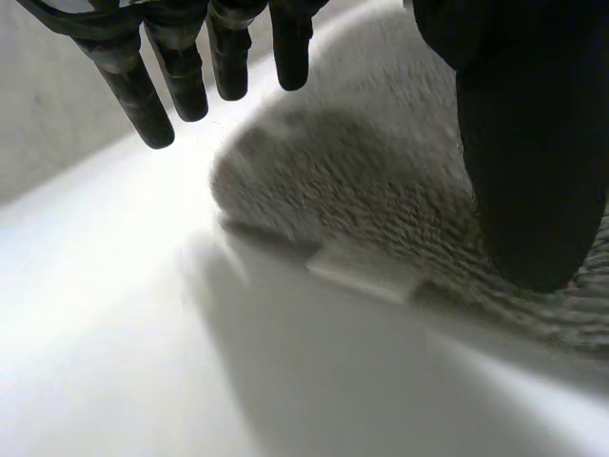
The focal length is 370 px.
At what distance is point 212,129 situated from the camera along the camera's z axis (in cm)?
43.5

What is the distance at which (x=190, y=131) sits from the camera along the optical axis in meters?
0.461

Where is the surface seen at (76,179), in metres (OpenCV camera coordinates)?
(-0.301, -0.069, 0.487)

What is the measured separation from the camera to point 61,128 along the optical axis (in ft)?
1.845

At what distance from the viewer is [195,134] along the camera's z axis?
445mm

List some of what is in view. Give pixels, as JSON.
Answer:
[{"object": "small white label", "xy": [366, 271]}, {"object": "towel", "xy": [381, 190]}]

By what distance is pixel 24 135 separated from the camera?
0.544 metres

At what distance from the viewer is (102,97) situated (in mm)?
574

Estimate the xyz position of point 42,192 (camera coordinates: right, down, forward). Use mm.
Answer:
(-364, -54, 512)

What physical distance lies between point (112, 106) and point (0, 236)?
27.1cm

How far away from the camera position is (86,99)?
56.5cm

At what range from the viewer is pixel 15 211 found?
48.7cm

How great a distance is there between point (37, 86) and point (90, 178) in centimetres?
19.4
